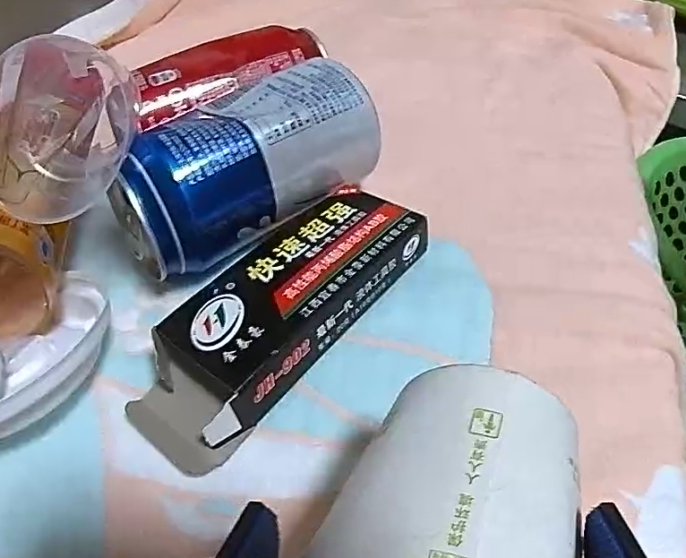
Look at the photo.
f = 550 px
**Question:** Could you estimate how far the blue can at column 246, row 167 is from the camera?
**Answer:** That's 20.6 centimetres.

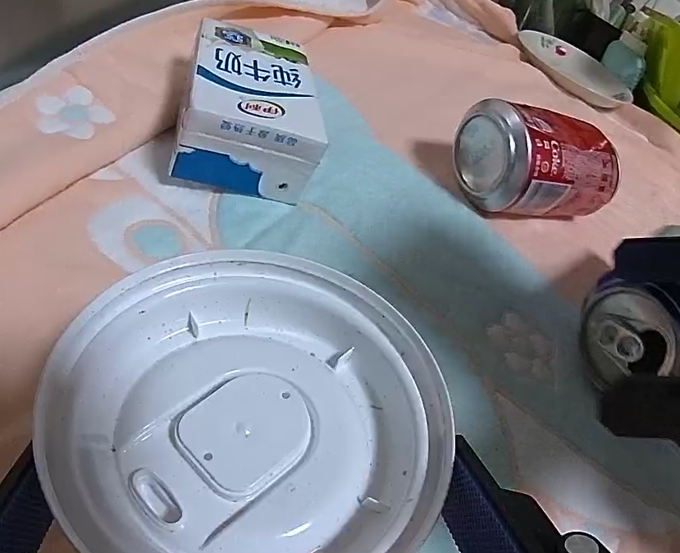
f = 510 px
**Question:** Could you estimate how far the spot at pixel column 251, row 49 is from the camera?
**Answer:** That's 25.0 centimetres.

